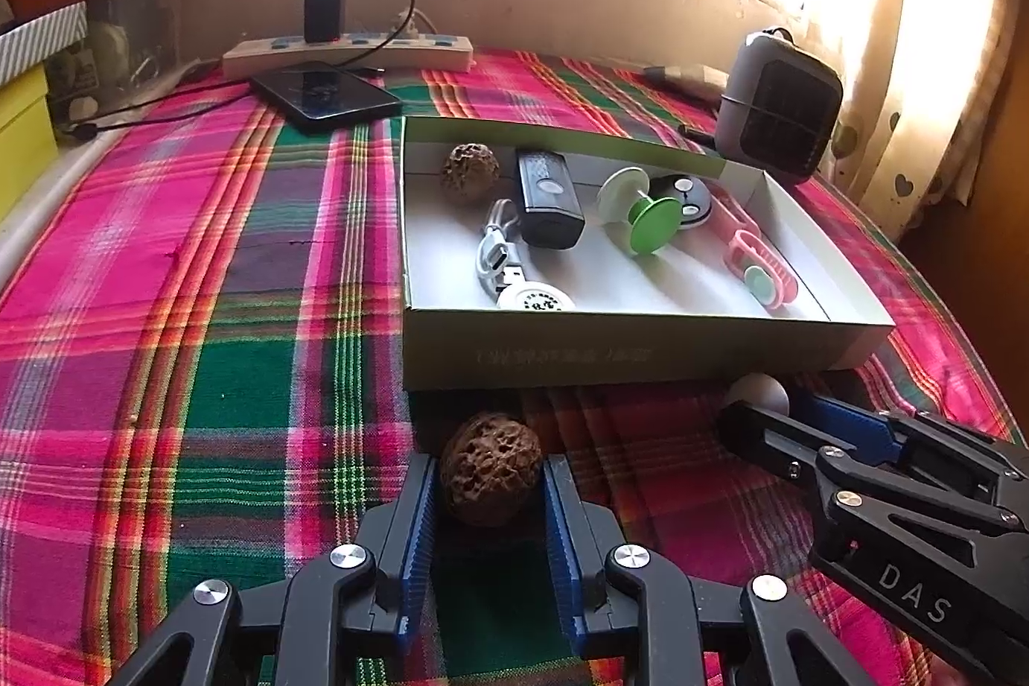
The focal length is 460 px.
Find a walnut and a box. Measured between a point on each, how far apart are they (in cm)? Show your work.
Walnut: pixel (494, 456), depth ≈ 11.3 cm
Box: pixel (469, 348), depth ≈ 13.1 cm
Difference across the image ≈ 2.8 cm
Depth difference = 13.1 - 11.3 = 1.8 cm
Total distance = sqrt(difference across the image^2 + depth difference^2) = sqrt(2.8^2 + 1.8^2) = 3.3 cm
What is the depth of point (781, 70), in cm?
27.2
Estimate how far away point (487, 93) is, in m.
0.344
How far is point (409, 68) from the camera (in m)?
0.378
